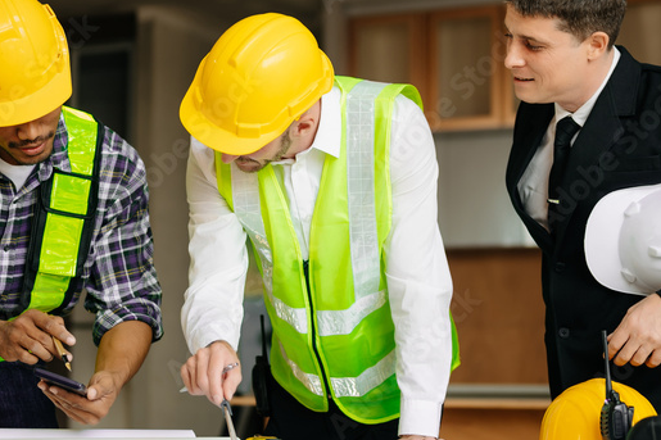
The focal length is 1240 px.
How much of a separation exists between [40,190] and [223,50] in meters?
0.53

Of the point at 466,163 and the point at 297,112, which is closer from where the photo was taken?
the point at 297,112

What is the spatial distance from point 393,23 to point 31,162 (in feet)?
14.5

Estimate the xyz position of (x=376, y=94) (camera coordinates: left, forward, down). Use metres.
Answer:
(-0.08, 2.19, -0.22)

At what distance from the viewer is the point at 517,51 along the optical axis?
209 cm

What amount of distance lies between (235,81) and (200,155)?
0.96ft

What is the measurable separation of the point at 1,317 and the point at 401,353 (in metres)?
0.79

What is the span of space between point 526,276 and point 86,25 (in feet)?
9.52

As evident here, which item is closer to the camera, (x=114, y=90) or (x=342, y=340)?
(x=342, y=340)

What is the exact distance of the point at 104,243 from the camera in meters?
2.44

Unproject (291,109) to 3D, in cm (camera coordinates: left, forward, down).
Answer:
(6, 205, -18)

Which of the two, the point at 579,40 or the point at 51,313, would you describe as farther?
the point at 51,313

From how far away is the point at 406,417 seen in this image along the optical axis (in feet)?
6.64

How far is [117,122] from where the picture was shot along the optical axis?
7.21 m

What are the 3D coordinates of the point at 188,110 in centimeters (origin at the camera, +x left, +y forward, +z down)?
(24, 211, -19)

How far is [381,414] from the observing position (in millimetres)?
2246

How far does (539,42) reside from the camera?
2064 mm

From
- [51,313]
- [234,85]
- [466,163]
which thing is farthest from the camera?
[466,163]

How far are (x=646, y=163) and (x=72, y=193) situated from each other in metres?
1.07

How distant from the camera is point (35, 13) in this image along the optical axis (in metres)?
2.30

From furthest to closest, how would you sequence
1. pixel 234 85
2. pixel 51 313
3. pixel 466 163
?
1. pixel 466 163
2. pixel 51 313
3. pixel 234 85

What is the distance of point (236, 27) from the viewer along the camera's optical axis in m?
2.08

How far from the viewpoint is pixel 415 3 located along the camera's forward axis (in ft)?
21.2
